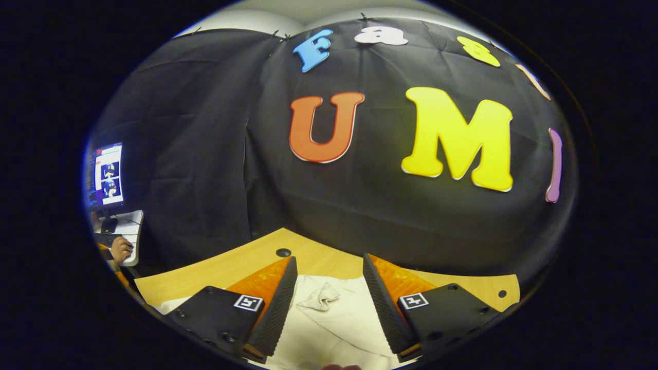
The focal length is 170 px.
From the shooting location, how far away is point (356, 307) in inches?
11.39

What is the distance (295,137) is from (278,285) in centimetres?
63.4

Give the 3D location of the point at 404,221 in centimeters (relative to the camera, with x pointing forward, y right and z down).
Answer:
(47.4, 23.4, 11.3)

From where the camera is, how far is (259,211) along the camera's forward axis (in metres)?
0.81

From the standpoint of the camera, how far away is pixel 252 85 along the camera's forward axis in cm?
64.6

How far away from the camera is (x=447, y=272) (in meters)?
0.40

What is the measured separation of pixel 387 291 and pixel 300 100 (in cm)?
74.0

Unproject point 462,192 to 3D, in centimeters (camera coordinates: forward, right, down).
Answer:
(36.4, 38.6, 1.1)

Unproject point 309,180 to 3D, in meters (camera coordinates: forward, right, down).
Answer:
(0.626, -0.081, -0.042)

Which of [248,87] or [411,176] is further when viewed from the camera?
[248,87]

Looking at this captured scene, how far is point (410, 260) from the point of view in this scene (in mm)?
475

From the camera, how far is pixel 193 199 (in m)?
0.60

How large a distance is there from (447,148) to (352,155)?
0.997 feet

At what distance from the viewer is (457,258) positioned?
381mm

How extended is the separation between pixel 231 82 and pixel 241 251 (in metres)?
0.90

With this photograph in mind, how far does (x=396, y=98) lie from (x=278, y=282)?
0.58 m

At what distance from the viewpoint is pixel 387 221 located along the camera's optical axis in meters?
0.50

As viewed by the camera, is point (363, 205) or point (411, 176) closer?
point (411, 176)

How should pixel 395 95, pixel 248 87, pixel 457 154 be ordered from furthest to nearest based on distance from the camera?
pixel 248 87 → pixel 395 95 → pixel 457 154

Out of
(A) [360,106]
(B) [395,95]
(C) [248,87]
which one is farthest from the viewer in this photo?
(C) [248,87]

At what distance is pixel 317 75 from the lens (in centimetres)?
54.0

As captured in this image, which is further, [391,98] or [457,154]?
[391,98]

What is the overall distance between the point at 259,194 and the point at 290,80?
0.67 meters
